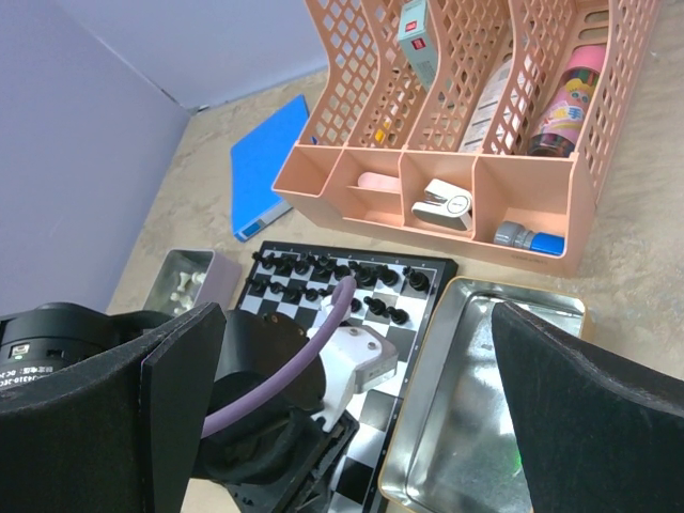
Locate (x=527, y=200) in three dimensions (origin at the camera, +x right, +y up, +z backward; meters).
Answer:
(0.172, 0.052, -0.422)

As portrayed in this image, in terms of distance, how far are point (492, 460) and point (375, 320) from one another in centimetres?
16.8

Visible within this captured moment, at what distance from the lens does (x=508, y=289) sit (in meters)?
0.391

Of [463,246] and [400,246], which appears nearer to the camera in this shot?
[463,246]

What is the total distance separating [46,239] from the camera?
77.8 centimetres

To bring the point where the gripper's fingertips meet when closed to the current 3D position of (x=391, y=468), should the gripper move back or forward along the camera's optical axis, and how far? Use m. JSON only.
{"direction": "forward", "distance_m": 0.223}

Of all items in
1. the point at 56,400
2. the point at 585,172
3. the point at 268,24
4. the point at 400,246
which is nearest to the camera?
the point at 56,400

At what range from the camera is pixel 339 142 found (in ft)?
1.977

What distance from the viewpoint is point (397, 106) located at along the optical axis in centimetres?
57.0

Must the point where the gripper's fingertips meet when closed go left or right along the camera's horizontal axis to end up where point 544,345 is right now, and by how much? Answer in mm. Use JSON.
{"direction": "right", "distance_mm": 42}

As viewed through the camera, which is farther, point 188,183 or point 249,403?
point 188,183

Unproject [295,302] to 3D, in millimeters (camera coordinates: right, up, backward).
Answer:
(-53, -54, -540)

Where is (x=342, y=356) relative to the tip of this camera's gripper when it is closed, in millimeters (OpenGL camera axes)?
(-4, -50, -166)

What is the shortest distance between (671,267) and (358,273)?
0.932ft

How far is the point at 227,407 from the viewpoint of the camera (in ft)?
0.729

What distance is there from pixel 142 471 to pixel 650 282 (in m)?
0.383

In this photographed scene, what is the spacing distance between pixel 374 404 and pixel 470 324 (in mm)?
115

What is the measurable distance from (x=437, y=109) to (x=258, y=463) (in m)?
0.371

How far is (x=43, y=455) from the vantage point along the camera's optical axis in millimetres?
67

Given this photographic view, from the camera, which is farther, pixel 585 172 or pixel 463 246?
pixel 463 246

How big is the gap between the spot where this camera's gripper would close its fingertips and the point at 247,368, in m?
0.085

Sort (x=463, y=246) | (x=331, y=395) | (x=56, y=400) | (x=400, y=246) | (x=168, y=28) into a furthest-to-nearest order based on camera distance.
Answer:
(x=168, y=28) > (x=400, y=246) > (x=463, y=246) > (x=331, y=395) > (x=56, y=400)

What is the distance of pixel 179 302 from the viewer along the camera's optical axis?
2.177ft

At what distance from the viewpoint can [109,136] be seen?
0.872 meters

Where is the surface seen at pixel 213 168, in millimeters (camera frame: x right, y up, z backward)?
(-226, 155, -830)

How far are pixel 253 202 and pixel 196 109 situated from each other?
43.3 centimetres

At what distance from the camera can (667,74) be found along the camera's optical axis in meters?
0.420
